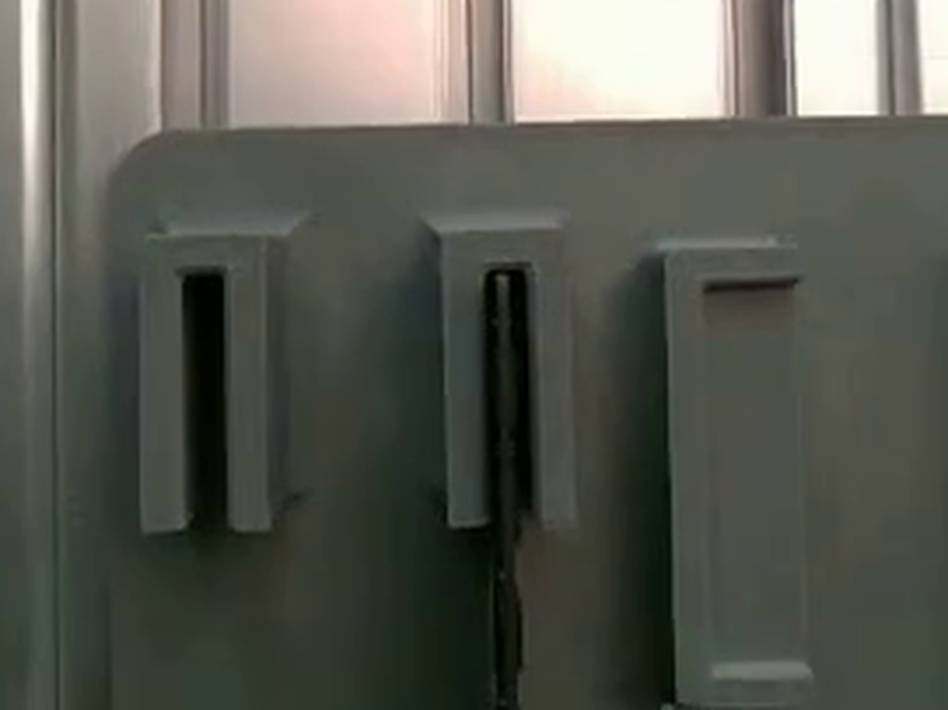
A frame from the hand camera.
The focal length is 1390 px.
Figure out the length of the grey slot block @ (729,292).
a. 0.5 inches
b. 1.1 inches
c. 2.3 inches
c
